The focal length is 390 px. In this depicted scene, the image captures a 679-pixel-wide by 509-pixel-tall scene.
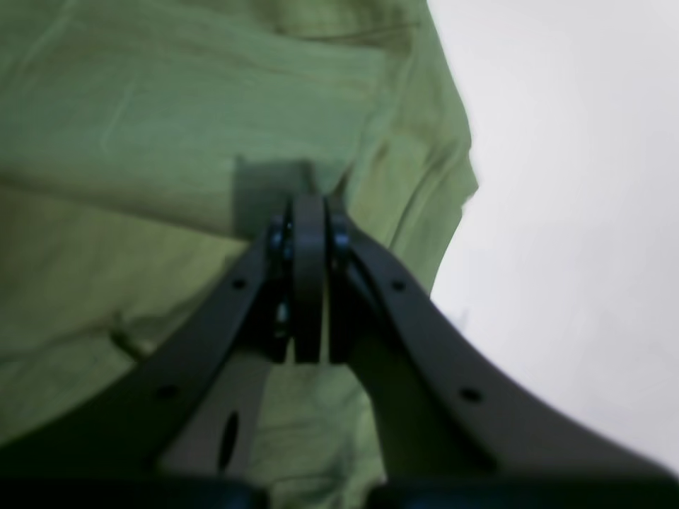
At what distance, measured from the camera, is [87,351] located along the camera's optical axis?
200 mm

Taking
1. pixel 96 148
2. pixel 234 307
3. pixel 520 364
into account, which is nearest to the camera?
pixel 234 307

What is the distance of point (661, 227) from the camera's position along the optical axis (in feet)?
0.730

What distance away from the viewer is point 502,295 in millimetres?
224

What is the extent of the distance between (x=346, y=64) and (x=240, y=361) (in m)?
0.147

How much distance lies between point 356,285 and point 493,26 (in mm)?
154

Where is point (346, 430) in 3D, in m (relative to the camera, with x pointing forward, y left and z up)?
(0.239, -0.004, -0.108)

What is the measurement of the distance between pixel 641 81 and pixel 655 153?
38 mm

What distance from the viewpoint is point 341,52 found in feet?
0.564

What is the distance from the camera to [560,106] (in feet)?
0.632

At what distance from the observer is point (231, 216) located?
0.573 ft

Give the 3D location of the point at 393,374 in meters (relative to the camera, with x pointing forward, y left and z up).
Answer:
(0.074, -0.010, -0.023)

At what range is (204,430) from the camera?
5.7 centimetres

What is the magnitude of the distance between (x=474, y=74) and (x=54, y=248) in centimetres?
21.4

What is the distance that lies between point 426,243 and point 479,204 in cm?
3.3

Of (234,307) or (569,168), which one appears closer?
(234,307)

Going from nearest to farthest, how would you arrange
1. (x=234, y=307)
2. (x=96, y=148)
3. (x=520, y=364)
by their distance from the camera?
(x=234, y=307), (x=96, y=148), (x=520, y=364)

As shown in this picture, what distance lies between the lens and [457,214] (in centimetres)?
20.5

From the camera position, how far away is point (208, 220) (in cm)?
17.4

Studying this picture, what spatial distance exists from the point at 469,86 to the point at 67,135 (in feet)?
0.584

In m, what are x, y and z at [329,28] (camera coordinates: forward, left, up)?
(0.168, 0.005, 0.098)

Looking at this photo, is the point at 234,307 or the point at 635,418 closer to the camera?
the point at 234,307

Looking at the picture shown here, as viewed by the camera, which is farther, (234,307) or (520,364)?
(520,364)
